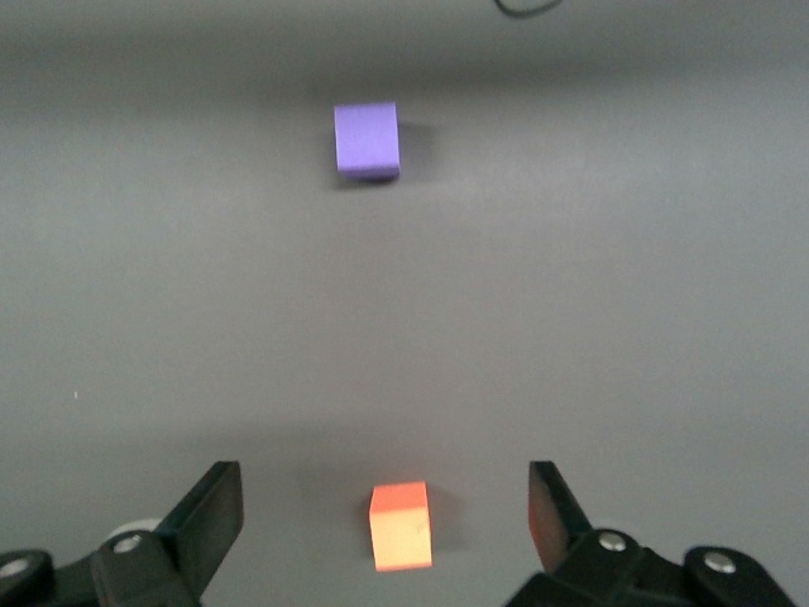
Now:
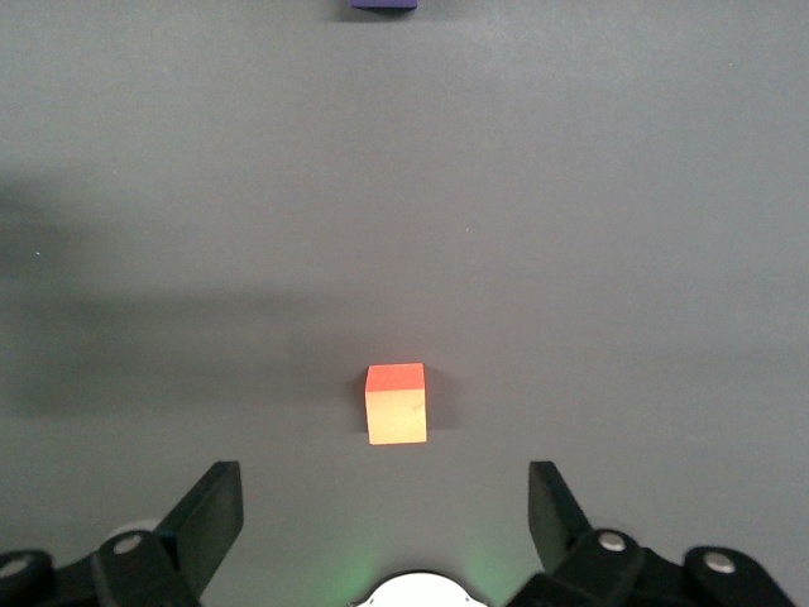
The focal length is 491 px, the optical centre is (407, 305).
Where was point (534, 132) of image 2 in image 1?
[507, 266]
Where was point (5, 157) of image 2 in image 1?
[59, 314]
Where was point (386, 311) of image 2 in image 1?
[388, 434]
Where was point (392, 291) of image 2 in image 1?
[392, 414]
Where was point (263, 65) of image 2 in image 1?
[275, 227]
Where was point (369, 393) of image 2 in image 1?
[373, 515]
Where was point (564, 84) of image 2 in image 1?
[528, 225]
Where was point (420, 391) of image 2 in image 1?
[423, 509]
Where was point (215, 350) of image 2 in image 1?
hidden
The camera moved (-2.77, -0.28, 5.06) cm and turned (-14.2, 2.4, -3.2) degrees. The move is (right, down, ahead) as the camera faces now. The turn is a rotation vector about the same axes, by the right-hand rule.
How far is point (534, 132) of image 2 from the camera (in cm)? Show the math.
In image 1: (507, 266)
Lens distortion: small
Corrected for the turn = (507, 266) rotated by (14.2, -2.4, 3.2) degrees = (496, 145)
Disparity in x = 496 − 534 = -38 px
Pixels from centre = 496 − 407 = 89 px
Depth = (focal length × move right − pixels from centre × move ahead) ÷ disparity = (491 × (-2.77) − 89 × 5.06) ÷ (-38) = (-1360.07 − 450.34) ÷ (-38) = -1810.41 ÷ (-38) = 47.6 cm
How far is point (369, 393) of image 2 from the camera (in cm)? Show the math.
In image 1: (373, 515)
Lens distortion: small
Corrected for the turn = (373, 515) rotated by (14.2, -2.4, 3.2) degrees = (348, 380)
Disparity in x = 348 − 369 = -21 px
Pixels from centre = 348 − 407 = -59 px
Depth = (focal length × move right − pixels from centre × move ahead) ÷ disparity = (491 × (-2.77) − (-59) × 5.06) ÷ (-21) = (-1360.07 − (-298.54)) ÷ (-21) = -1061.53 ÷ (-21) = 50.5 cm
